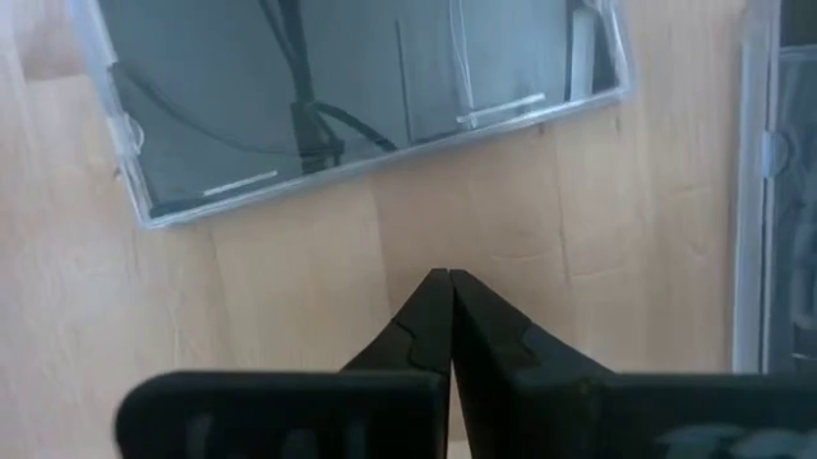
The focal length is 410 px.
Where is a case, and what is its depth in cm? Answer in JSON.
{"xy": [271, 96], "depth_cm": 10.0}
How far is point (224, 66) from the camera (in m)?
0.100
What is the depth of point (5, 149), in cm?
11.2
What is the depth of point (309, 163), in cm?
10.1
